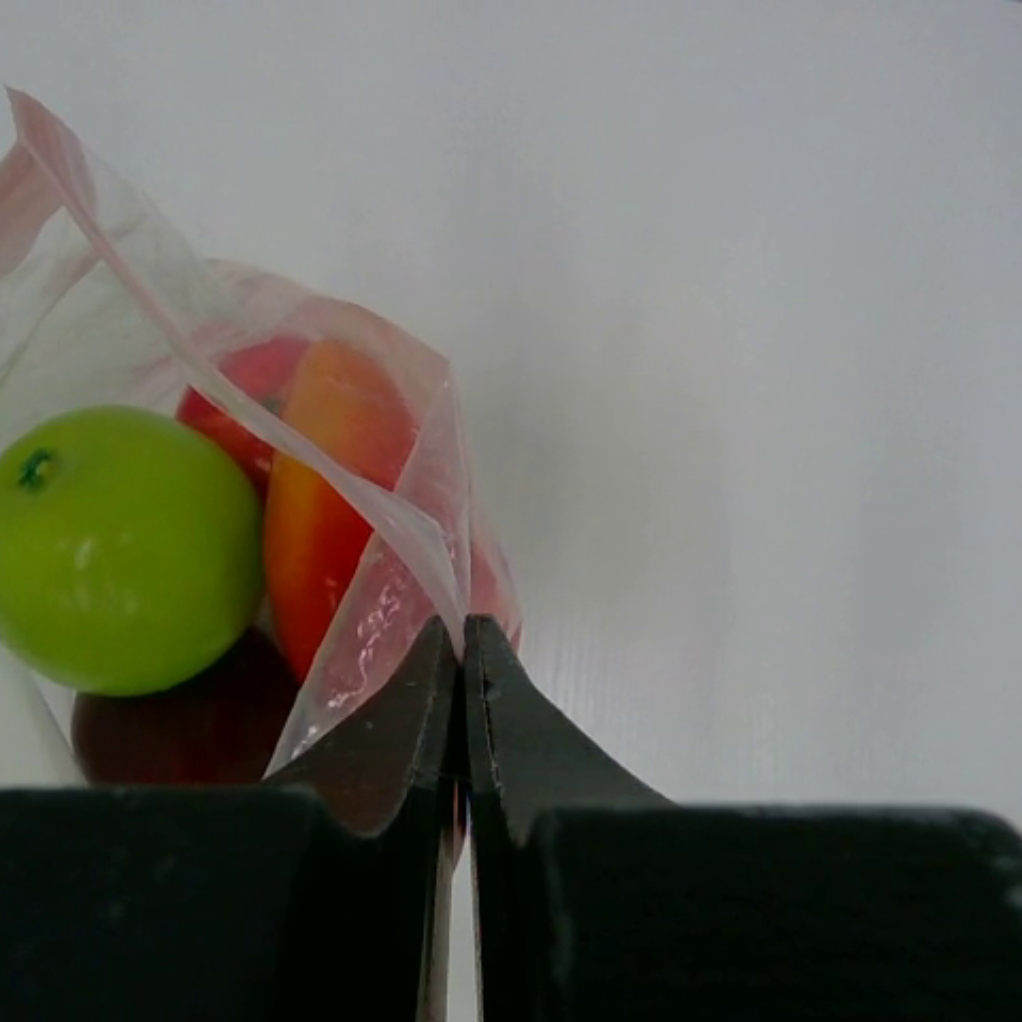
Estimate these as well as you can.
Query: How wide is the green fruit near (111, 531) where the fingers would close on it? Answer in a sentence.
Result: I'd estimate 8.1 centimetres.
